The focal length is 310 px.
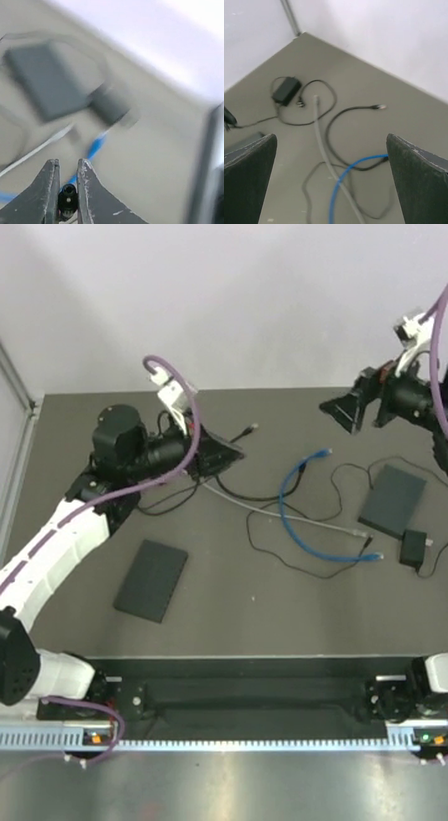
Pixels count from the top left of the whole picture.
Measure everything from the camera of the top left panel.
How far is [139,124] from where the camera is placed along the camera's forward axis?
656mm

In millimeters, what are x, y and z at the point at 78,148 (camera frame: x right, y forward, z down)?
(-60, 545, 64)

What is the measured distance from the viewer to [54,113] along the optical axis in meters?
0.53

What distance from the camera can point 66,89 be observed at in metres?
0.58

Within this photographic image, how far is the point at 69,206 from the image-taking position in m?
0.12

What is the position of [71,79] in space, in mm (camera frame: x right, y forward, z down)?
(-80, 600, -64)

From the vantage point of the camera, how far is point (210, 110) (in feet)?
2.67

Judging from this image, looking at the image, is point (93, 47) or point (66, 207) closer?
point (66, 207)

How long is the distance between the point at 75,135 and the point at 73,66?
0.17 metres

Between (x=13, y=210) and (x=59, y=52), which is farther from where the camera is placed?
(x=59, y=52)

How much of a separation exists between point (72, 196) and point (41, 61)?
1.624 ft

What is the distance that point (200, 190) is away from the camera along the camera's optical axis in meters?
0.62

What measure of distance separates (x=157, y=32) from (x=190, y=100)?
186 mm

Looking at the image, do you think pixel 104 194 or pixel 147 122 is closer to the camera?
pixel 104 194

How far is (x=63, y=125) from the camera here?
55.5cm

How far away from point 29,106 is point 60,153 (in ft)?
0.34

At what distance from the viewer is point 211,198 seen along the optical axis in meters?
0.61
